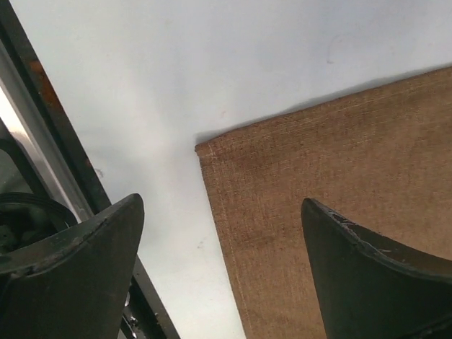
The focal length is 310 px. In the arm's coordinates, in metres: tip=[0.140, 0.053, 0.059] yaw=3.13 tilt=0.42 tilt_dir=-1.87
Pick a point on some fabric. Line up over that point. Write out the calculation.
Fabric: at (403, 152)
Where the gripper would land: (210, 158)
Gap right in the image ≈ 0.134 m
Gap up in the image ≈ -0.004 m
Image right, in the arm's axes = (cos(yaw), sin(yaw)) = (cos(3.13), sin(3.13)) = (-1.000, 0.012)
Image up, in the arm's axes = (-sin(yaw), cos(yaw)) = (-0.012, -1.000)
Move = gap right × image right + gap up × image up = 0.134 × (-1.000, 0.012) + (-0.004) × (-0.012, -1.000) = (-0.134, 0.006) m
Target = tip + move = (0.140, 0.053) + (-0.134, 0.006) = (0.006, 0.059) m
Distance to move = √((-0.134)² + 0.006²) = 0.134 m
Already lined up (within 0.02 m)? 0.134 ≥ 0.02, so no
